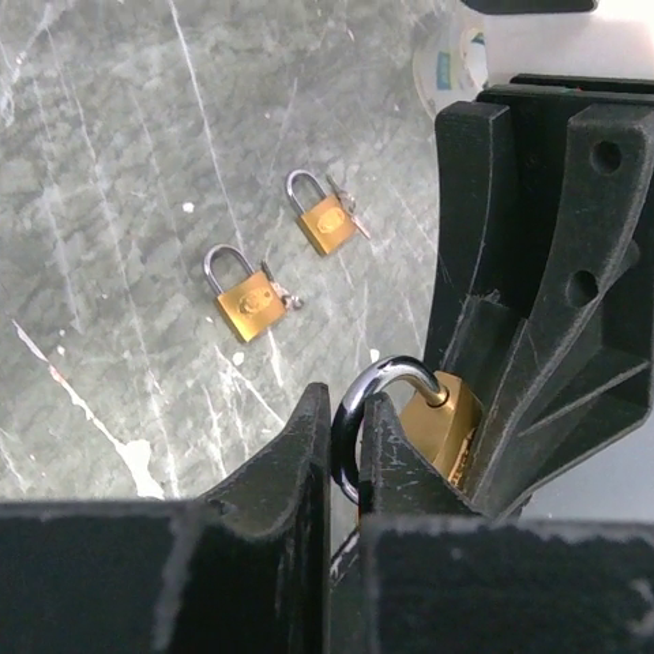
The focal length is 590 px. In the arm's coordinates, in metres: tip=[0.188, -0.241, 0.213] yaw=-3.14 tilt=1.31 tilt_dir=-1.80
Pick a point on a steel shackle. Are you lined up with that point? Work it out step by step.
Steel shackle: pixel (397, 368)
Going straight down, the gripper lands at: (106, 462)
Error right in the image ≈ 0.004 m
Error up in the image ≈ 0.006 m
Image right, in the arm's axes = (cos(yaw), sin(yaw)) = (cos(-3.14), sin(-3.14)) = (-1.000, -0.002)
Image up, in the arm's axes = (-sin(yaw), cos(yaw)) = (0.002, -1.000)
Move = error right × image right + error up × image up = 0.004 × (-1.000, -0.002) + 0.006 × (0.002, -1.000) = (-0.004, -0.006) m
Goal = tip + move = (0.188, -0.241) + (-0.004, -0.006) = (0.184, -0.247) m
Distance to move = √((-0.004)² + (-0.006)²) = 0.007 m
Lined up (within 0.02 m)? 0.007 < 0.02, so yes
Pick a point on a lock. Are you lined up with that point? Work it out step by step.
Lock: pixel (440, 414)
Going straight down, the gripper lands at: (106, 462)
Error right in the image ≈ 0.024 m
Error up in the image ≈ -0.002 m
Image right, in the arm's axes = (cos(yaw), sin(yaw)) = (cos(-3.14), sin(-3.14)) = (-1.000, -0.002)
Image up, in the arm's axes = (-sin(yaw), cos(yaw)) = (0.002, -1.000)
Move = error right × image right + error up × image up = 0.024 × (-1.000, -0.002) + (-0.002) × (0.002, -1.000) = (-0.024, 0.002) m
Goal = tip + move = (0.188, -0.241) + (-0.024, 0.002) = (0.164, -0.239) m
Distance to move = √((-0.024)² + 0.002²) = 0.024 m
Lined up (within 0.02 m)? 0.024 ≥ 0.02, so no
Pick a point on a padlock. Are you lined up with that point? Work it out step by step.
Padlock: pixel (252, 305)
Going straight down, the gripper lands at: (106, 462)
Error right in the image ≈ 0.064 m
Error up in the image ≈ 0.096 m
Image right, in the arm's axes = (cos(yaw), sin(yaw)) = (cos(-3.14), sin(-3.14)) = (-1.000, -0.002)
Image up, in the arm's axes = (-sin(yaw), cos(yaw)) = (0.002, -1.000)
Move = error right × image right + error up × image up = 0.064 × (-1.000, -0.002) + 0.096 × (0.002, -1.000) = (-0.064, -0.096) m
Goal = tip + move = (0.188, -0.241) + (-0.064, -0.096) = (0.124, -0.337) m
Distance to move = √((-0.064)² + (-0.096)²) = 0.115 m
Lined up (within 0.02 m)? 0.115 ≥ 0.02, so no
